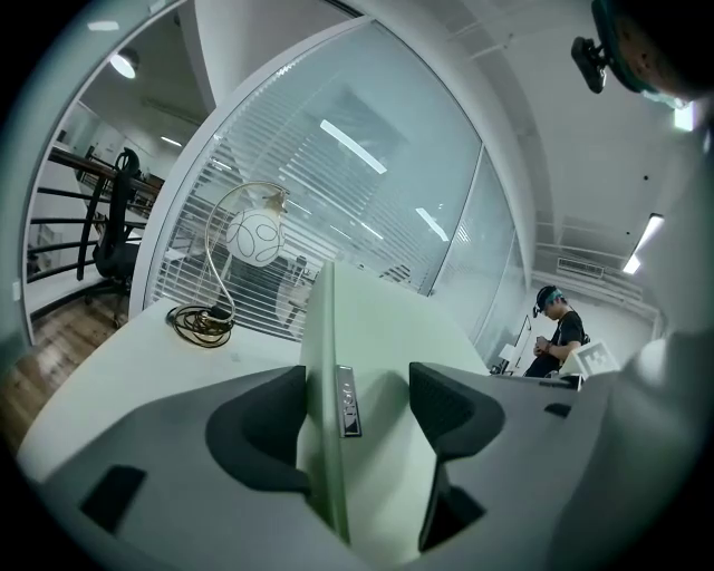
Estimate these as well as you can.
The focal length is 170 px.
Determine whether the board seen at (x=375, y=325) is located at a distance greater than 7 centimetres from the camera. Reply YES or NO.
YES
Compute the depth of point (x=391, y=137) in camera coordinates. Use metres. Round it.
0.53 metres
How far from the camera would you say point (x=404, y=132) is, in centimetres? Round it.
55 centimetres
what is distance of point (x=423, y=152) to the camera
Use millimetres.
616 millimetres
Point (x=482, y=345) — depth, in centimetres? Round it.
154 centimetres
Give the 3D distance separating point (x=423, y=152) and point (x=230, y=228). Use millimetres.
810 millimetres
